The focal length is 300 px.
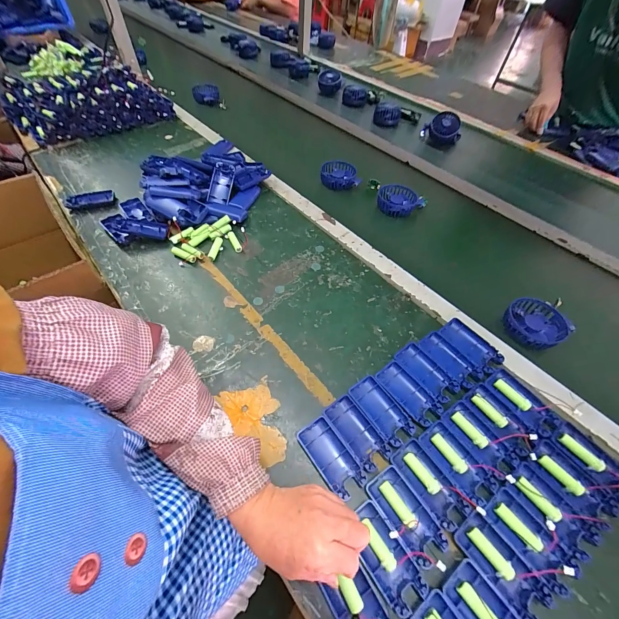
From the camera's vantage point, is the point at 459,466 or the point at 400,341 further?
the point at 400,341

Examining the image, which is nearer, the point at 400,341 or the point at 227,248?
the point at 400,341

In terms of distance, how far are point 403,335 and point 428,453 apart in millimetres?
178

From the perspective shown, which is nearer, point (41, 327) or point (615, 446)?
point (41, 327)

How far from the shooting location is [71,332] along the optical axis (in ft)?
0.813

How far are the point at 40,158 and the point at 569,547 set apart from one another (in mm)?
1245

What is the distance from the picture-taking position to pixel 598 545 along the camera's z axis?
1.048 feet

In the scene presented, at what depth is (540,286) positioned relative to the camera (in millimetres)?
699

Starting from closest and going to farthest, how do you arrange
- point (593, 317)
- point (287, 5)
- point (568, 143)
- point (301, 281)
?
point (301, 281) → point (593, 317) → point (568, 143) → point (287, 5)

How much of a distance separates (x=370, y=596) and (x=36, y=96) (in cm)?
127.4

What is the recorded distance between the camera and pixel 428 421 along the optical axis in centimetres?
39.5

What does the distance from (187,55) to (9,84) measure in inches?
28.63

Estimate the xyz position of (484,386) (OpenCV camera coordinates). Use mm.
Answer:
(252, 110, 424)

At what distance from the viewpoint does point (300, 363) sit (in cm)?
45.5

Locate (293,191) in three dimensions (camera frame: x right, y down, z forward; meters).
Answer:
(-0.039, -0.278, 0.699)

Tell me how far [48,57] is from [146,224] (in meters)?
1.064

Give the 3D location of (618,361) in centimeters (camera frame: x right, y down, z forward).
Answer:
(79.7, 13.3, 76.0)

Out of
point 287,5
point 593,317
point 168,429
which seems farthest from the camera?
point 287,5

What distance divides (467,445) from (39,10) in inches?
80.19

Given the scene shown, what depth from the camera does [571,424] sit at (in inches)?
15.50

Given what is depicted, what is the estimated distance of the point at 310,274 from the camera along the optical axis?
1.836 ft

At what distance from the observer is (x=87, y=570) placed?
0.557 ft

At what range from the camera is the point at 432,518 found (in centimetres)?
33.3
